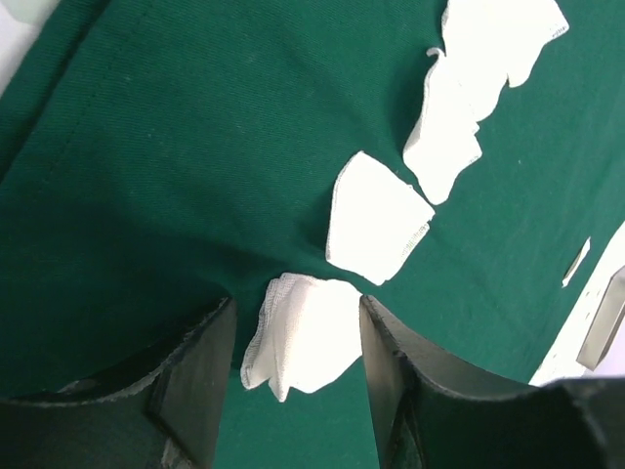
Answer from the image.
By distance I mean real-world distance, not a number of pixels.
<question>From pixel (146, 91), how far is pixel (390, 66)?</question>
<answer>~9.6 cm</answer>
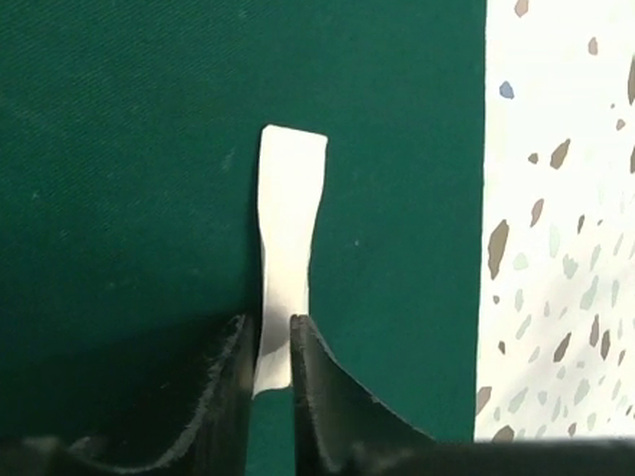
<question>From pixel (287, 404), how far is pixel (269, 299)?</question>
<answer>~3.5 cm</answer>
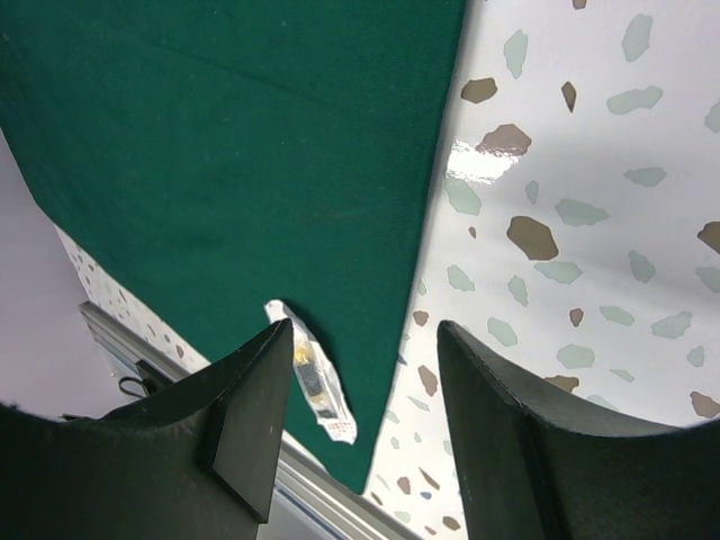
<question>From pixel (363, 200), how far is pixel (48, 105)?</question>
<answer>~38.8 cm</answer>
